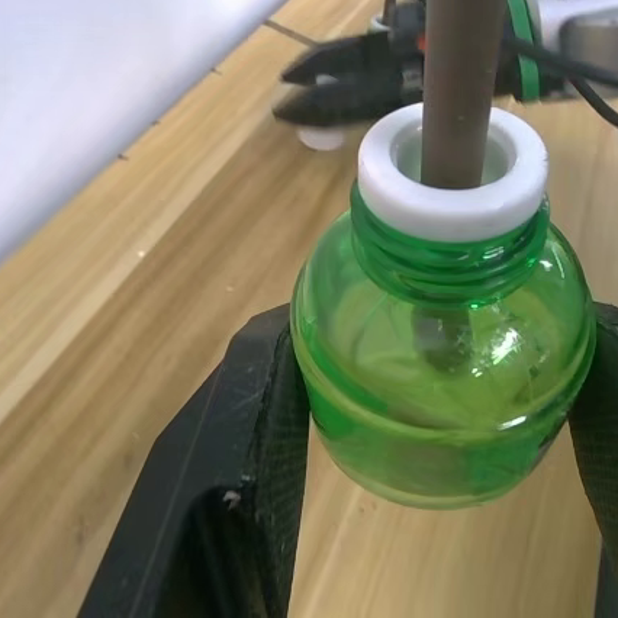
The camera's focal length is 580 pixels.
Operator: Teleop here, how wide is the bottle near (443, 331) so I can set the jaws?
(A) 0.5 inches (B) 2.7 inches (C) 0.9 inches (D) 1.5 inches
Robot: D
Operator: Distance from the small white cap near (482, 212) to the bottle near (443, 331)? Report lengths in inches.
Robot: 0.6 inches
